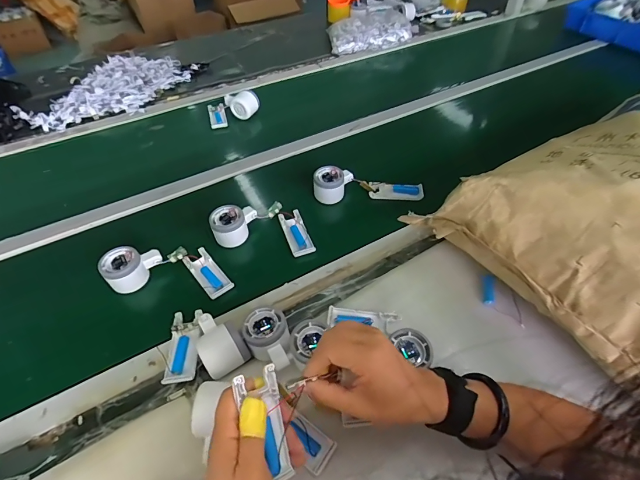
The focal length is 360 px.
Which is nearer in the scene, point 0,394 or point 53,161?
point 0,394

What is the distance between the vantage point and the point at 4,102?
0.940 m

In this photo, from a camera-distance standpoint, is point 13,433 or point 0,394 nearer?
point 13,433

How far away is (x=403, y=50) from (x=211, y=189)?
2.612 ft

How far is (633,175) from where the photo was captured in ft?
1.390

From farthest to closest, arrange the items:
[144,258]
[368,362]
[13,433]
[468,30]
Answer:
[468,30] → [144,258] → [13,433] → [368,362]

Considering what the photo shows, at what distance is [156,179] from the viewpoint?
2.627ft

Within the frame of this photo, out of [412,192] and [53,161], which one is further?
[53,161]

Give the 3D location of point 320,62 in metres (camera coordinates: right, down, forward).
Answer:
(0.003, -0.555, 1.099)

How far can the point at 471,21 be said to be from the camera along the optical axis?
128.2cm

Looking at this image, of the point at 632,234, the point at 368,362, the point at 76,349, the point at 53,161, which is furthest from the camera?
the point at 53,161

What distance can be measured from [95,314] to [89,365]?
0.094 metres

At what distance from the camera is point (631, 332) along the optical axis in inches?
14.86

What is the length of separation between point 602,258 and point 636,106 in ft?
1.412

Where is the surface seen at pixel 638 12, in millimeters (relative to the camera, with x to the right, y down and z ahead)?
(996, -712, 1084)

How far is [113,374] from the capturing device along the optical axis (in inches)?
19.03

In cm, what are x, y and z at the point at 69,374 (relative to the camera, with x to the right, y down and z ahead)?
(-46.1, 24.7, 66.4)

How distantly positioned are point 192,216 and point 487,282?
61.1 centimetres

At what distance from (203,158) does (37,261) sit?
0.384 metres

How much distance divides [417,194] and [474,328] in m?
0.277

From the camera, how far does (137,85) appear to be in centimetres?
94.9

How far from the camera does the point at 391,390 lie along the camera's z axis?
311 millimetres

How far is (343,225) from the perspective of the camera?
73.1 centimetres
